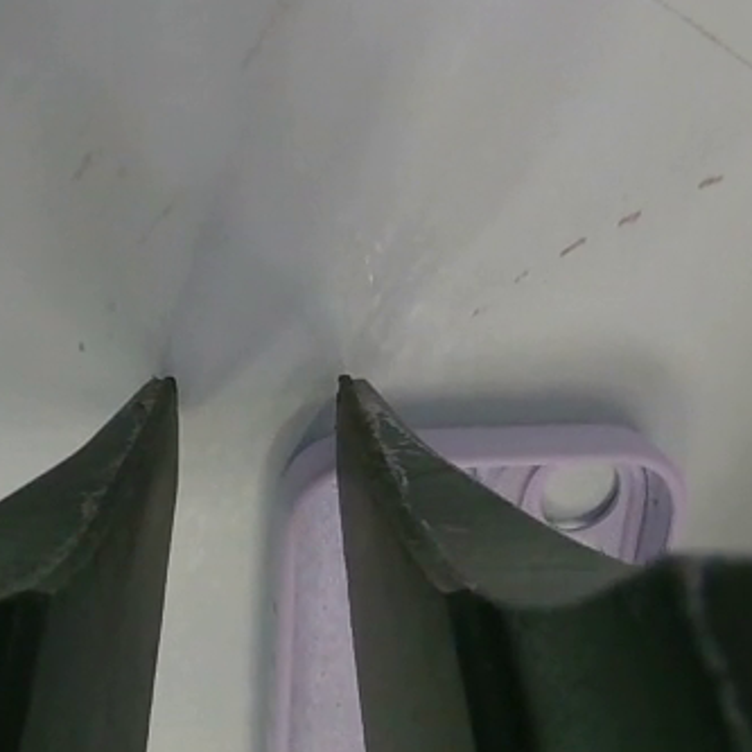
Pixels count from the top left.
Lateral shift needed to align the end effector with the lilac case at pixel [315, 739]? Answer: Right by 13 mm.
